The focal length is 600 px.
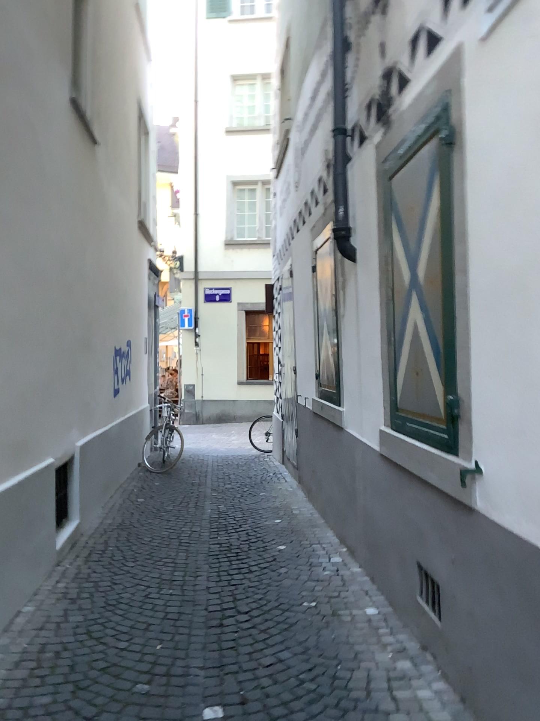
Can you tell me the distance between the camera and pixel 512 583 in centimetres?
200

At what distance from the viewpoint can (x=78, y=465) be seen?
457cm

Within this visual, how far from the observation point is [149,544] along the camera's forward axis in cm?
463

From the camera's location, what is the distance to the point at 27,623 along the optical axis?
3.15 m

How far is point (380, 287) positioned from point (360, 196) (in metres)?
0.70

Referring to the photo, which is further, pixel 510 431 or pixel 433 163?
pixel 433 163

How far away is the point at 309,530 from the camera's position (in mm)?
4949

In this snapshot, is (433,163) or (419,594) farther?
(419,594)

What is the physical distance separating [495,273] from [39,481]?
2.82m

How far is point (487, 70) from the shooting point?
2125 mm

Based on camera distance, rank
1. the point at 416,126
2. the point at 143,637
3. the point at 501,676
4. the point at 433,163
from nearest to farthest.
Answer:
1. the point at 501,676
2. the point at 433,163
3. the point at 416,126
4. the point at 143,637

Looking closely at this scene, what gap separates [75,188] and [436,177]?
123 inches

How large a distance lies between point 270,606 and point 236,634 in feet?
1.28

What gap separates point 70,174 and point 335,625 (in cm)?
364

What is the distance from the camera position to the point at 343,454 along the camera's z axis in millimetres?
4572

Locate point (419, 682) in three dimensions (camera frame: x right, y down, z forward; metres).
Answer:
(0.64, 1.38, 2.60)

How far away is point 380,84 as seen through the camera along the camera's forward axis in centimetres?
341

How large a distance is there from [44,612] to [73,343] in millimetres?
2034

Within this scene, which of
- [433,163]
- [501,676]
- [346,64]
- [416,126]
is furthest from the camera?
[346,64]

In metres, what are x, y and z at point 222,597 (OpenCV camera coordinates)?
(-0.28, 1.42, 3.61)

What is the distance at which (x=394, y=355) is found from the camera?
10.9 ft

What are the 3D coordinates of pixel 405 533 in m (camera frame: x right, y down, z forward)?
(0.71, 0.90, 3.16)
